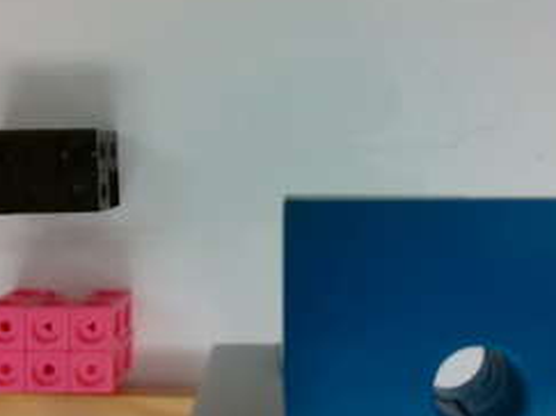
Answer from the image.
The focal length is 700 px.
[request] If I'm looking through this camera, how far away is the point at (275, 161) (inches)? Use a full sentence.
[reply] Measured from the camera, the point at (275, 161) is 13.9 inches away.
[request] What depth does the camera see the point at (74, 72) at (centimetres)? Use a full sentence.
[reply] The point at (74, 72) appears at a camera distance of 35.1 centimetres.
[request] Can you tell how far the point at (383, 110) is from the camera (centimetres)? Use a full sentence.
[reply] From the lens, the point at (383, 110) is about 35.1 centimetres away.
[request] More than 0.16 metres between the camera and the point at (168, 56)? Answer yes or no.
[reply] yes
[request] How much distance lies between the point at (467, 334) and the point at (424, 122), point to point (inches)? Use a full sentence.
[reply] Measured point to point, the point at (467, 334) and the point at (424, 122) are 10.2 inches apart.
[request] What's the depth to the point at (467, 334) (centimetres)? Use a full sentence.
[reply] The point at (467, 334) sits 10.4 centimetres from the camera.
